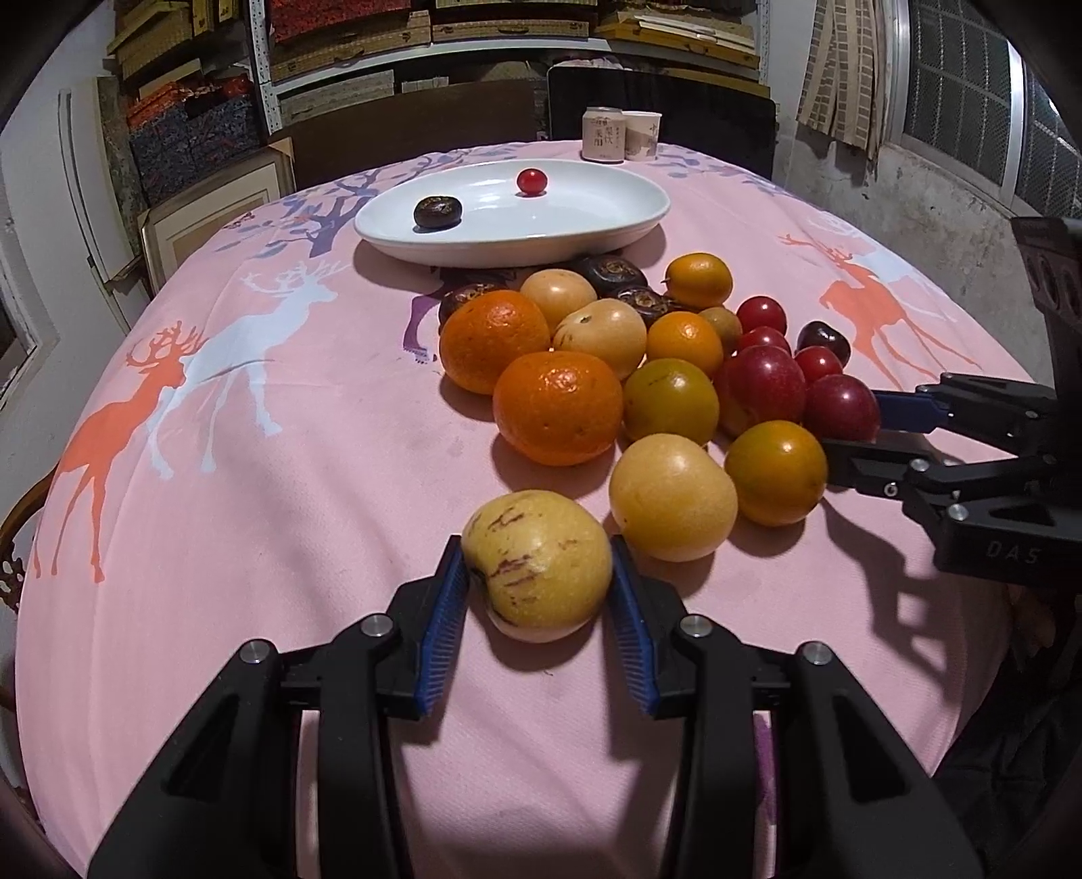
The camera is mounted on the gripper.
Q: Tell which is farther away: the white oval plate near (608, 229) or the dark brown fruit near (438, 211).
A: dark brown fruit
Q: Tell which is farther away: the cherry tomato near (531, 182) or the can near (603, 136).
A: can
Q: dist the cherry tomato near (531, 182) to the dark brown fruit near (438, 211) (cm)? Digits only.
A: 11.3
Q: Determine the distance from the white oval plate near (608, 229) to the can near (603, 136). In cm, please. Digits only.
A: 41.9
Q: Tell me the width of the yellow purple-streaked melon near (537, 564) in the real world. In cm, please. Digits only.
A: 3.3
